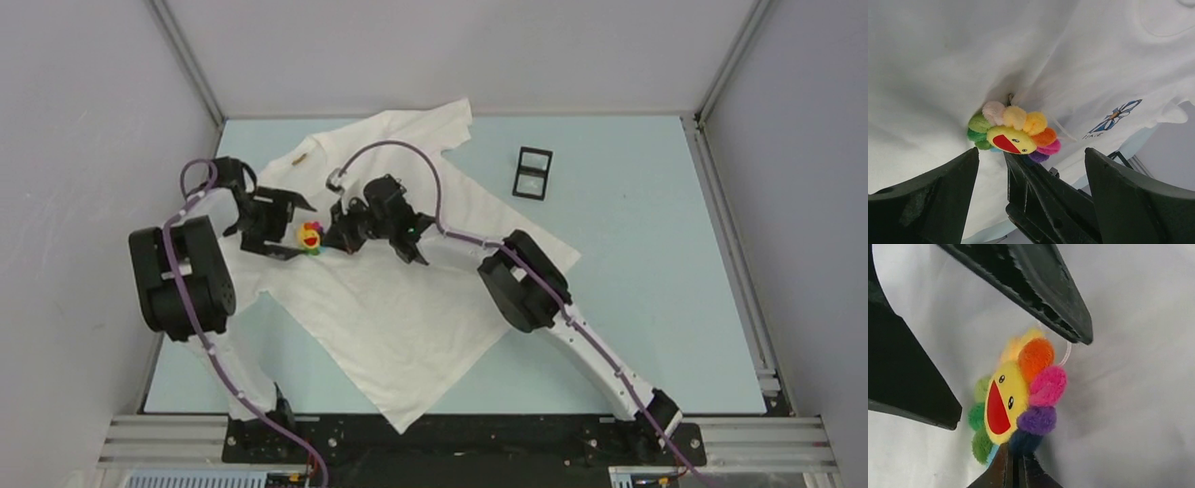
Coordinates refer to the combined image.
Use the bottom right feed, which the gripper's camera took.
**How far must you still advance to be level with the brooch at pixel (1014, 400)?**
1.0 centimetres

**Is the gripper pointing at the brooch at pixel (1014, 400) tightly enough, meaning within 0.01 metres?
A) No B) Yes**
A)

